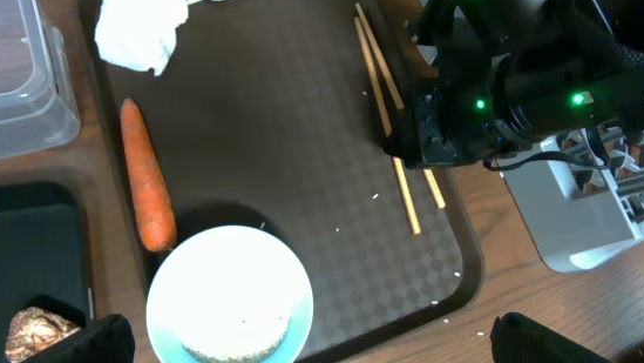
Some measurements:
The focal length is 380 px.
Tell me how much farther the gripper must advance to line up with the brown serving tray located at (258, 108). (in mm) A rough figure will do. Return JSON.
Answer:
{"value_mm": 298}
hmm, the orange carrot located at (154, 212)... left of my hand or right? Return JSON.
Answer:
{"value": "left"}
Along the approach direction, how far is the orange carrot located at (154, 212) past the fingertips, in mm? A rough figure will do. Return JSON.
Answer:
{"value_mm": 195}
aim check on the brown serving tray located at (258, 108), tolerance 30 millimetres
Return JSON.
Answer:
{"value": false}
